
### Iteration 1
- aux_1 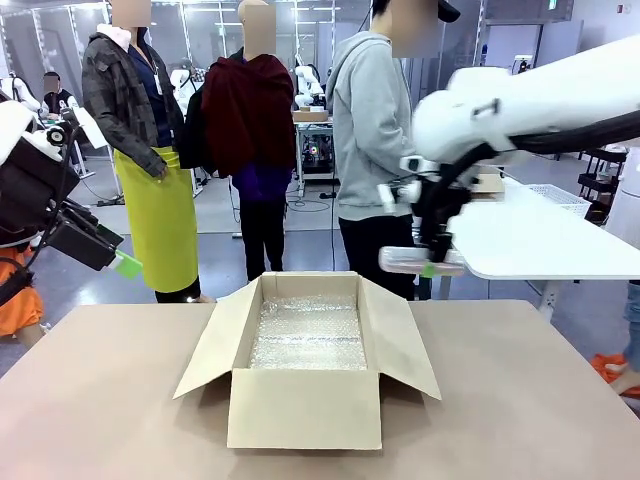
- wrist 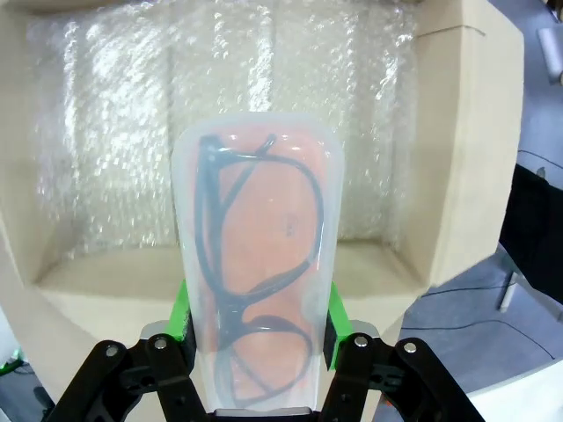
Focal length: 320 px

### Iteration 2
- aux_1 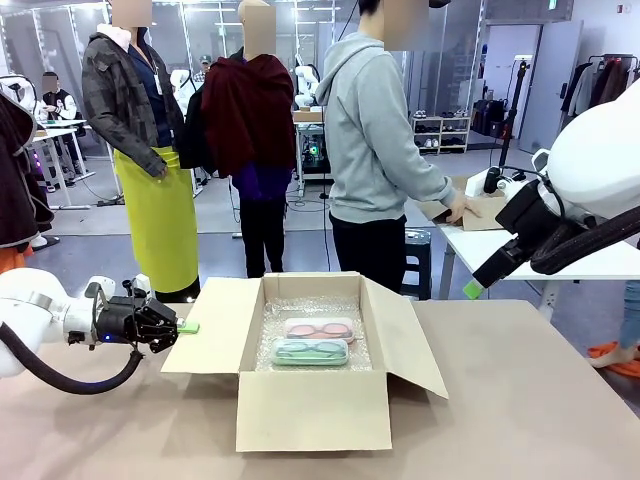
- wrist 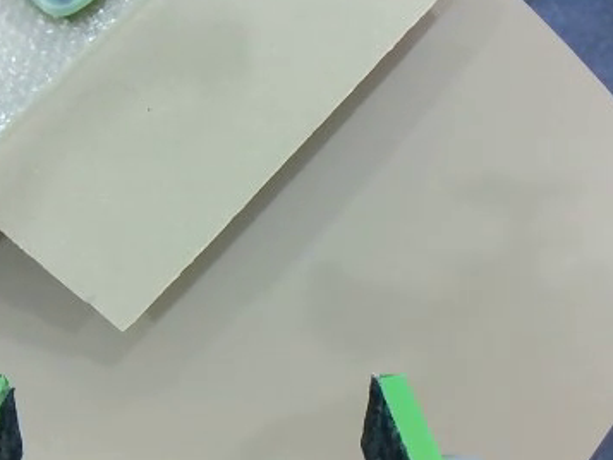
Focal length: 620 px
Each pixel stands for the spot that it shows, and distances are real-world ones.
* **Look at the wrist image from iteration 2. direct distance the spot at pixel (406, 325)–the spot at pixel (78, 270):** 22 centimeters
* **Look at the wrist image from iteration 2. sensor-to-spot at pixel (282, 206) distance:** 41 centimeters
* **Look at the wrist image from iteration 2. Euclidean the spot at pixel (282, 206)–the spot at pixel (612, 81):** 149 centimeters
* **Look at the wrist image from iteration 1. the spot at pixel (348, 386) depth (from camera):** 8 centimeters
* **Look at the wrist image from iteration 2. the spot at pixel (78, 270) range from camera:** 33 centimeters
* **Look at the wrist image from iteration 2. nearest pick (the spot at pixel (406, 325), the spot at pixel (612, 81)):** the spot at pixel (406, 325)
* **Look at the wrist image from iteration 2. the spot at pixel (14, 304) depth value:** 37 centimeters
